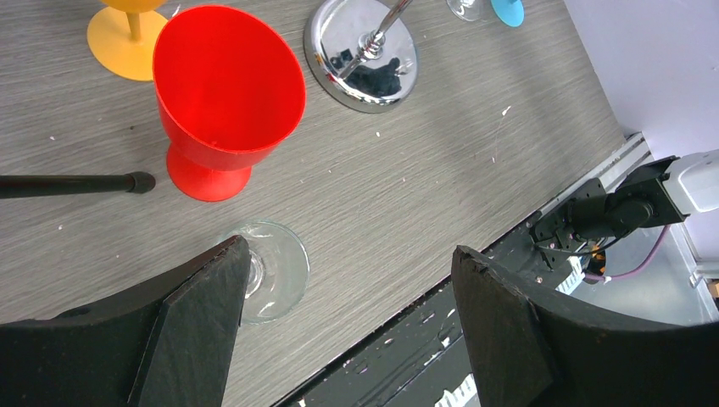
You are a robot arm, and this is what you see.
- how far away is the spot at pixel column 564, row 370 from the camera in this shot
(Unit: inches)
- 2.7 inches
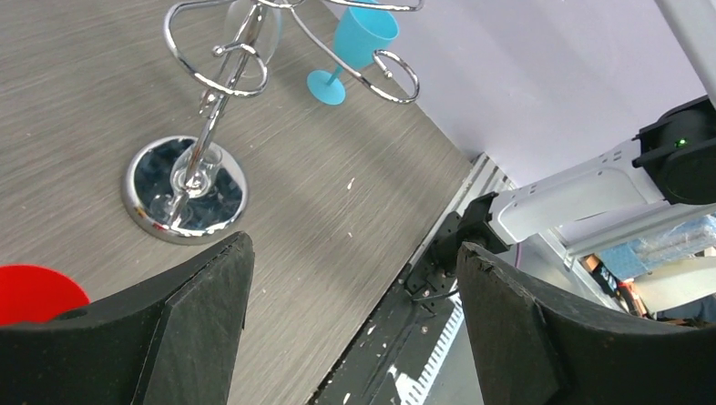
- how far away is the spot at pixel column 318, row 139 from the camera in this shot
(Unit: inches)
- 25.5 inches
